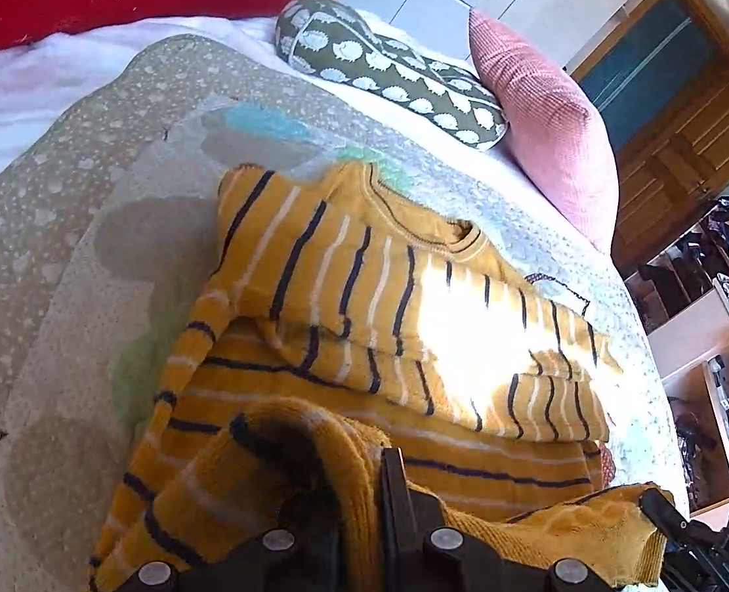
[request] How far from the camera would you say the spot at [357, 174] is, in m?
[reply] The depth is 0.378 meters.
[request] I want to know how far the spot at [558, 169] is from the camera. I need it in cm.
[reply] Approximately 58.2 centimeters.
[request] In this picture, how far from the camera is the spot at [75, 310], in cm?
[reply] That's 18.6 centimeters.
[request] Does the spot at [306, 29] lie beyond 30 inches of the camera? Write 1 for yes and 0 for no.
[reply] 0
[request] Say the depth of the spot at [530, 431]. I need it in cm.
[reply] Roughly 29.0 centimeters.
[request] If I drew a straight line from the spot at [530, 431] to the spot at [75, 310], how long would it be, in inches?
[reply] Estimated: 13.0 inches.
